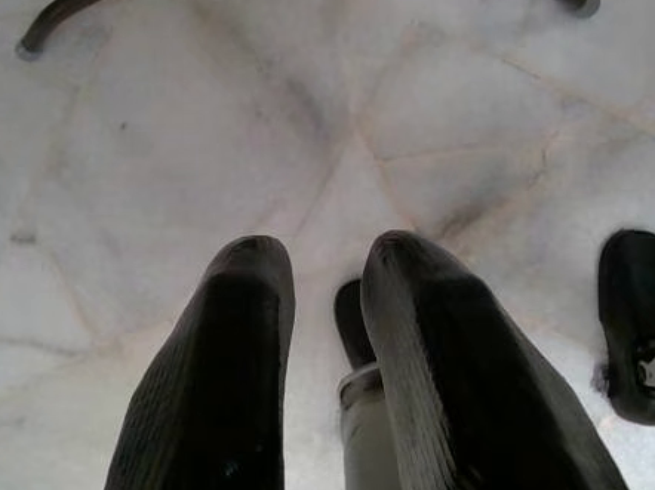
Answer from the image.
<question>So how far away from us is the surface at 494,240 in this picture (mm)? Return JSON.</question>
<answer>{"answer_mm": 661}</answer>
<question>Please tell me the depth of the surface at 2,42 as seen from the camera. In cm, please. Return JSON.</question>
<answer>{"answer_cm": 69.5}</answer>
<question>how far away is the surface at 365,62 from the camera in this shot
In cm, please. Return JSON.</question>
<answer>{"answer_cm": 66.4}</answer>
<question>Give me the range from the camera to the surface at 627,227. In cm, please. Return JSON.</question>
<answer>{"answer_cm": 65.6}</answer>
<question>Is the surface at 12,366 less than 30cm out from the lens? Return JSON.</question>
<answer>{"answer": false}</answer>
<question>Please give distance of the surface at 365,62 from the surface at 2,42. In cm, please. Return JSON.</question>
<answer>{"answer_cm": 43.6}</answer>
